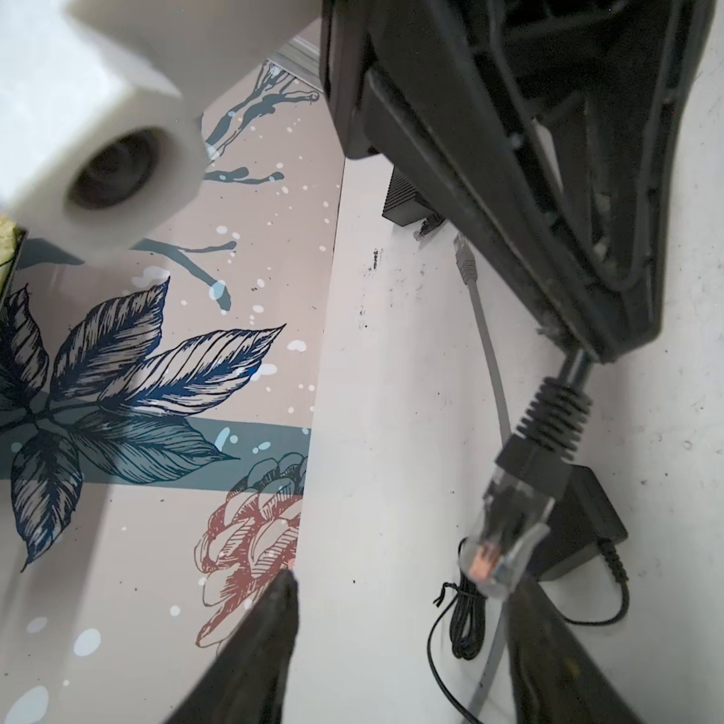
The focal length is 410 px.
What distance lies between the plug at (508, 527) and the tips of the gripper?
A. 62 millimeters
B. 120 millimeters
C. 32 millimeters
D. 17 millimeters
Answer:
C
